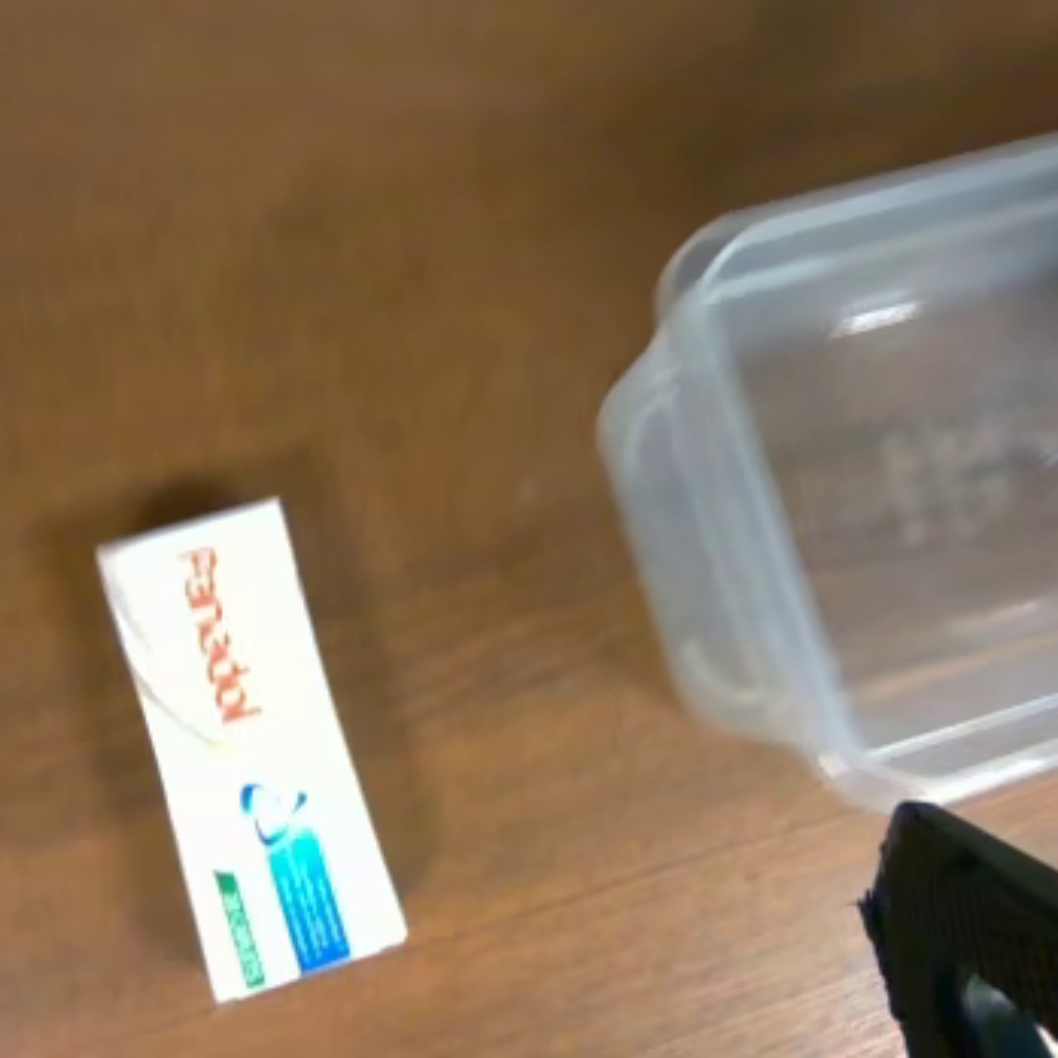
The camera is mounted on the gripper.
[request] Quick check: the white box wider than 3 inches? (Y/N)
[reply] N
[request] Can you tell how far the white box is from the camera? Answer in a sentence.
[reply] The white box has a depth from the camera of 9.9 inches.
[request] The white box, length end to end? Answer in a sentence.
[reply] The longest measurement of the white box is around 4.7 inches.
